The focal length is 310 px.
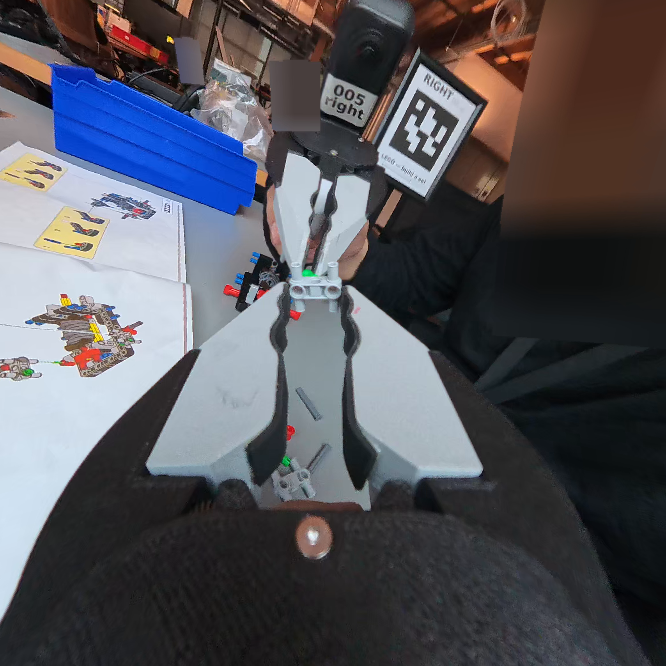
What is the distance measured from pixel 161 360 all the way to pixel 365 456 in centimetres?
18.2

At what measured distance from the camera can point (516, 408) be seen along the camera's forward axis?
343 mm

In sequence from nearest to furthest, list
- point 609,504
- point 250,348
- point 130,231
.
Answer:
point 250,348 < point 609,504 < point 130,231

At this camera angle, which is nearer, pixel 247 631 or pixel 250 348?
pixel 247 631

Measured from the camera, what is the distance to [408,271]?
487 millimetres

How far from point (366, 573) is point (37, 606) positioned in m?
0.048

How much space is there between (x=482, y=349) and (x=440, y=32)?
594.3cm

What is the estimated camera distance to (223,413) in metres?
0.074

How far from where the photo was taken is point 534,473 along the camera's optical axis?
0.218ft

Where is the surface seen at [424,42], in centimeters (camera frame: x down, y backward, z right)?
(-443.0, -463.1, 137.1)

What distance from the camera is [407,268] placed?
48.8cm

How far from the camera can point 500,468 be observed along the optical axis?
0.067 m

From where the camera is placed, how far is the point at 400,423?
7.5cm

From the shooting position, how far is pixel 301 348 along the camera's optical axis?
317 mm

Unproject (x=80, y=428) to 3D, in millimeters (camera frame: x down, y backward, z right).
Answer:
(48, -154, -127)

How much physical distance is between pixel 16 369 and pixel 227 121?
768 millimetres

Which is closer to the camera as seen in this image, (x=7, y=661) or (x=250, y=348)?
(x=7, y=661)

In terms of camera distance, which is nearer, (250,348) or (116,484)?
(116,484)

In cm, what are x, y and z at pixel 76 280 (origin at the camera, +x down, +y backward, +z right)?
(-3.9, -22.0, -19.0)

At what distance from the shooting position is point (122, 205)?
0.368 metres

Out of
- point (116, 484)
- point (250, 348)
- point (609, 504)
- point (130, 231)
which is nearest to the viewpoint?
point (116, 484)

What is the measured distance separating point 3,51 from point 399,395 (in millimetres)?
892

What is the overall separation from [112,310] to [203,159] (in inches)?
14.60
